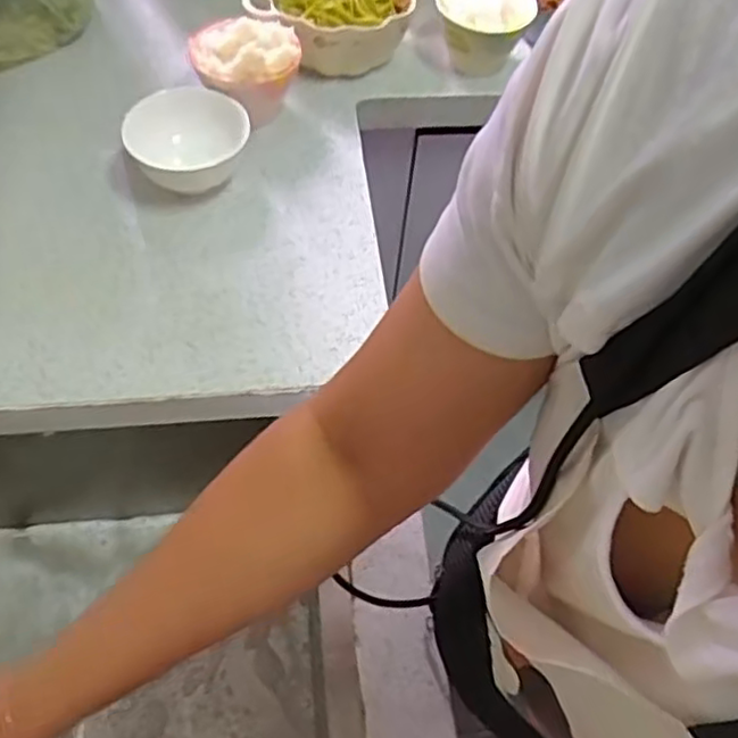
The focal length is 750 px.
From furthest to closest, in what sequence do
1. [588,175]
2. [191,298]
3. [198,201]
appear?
[198,201], [191,298], [588,175]

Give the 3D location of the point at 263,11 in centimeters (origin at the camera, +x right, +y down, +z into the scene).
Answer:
(-12.0, -40.2, 85.6)

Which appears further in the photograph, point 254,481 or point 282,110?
point 282,110

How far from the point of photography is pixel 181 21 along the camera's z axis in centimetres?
104.9

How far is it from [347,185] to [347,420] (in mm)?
509

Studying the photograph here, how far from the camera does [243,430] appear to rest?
0.677 metres

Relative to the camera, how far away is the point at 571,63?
0.805ft

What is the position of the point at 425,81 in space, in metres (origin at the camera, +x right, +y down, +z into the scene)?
(0.070, -0.358, 0.945)

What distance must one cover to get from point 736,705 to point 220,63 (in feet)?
2.484

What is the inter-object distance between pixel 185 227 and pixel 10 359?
221 mm

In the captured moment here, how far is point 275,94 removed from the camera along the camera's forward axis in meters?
0.856

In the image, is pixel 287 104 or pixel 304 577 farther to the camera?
pixel 287 104

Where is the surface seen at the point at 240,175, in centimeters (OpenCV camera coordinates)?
(-14.1, -21.1, 82.6)

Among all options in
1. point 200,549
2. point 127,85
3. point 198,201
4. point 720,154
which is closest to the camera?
point 720,154

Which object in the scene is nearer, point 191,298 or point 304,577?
point 304,577

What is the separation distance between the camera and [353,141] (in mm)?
876

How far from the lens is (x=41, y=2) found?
2.925 ft

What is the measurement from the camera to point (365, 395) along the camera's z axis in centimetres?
37.1

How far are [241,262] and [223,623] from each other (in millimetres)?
458

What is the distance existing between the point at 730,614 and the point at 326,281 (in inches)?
22.76

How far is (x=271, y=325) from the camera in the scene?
2.356ft

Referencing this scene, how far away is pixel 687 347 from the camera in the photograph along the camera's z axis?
232 millimetres

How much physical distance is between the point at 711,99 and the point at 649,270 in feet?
0.165
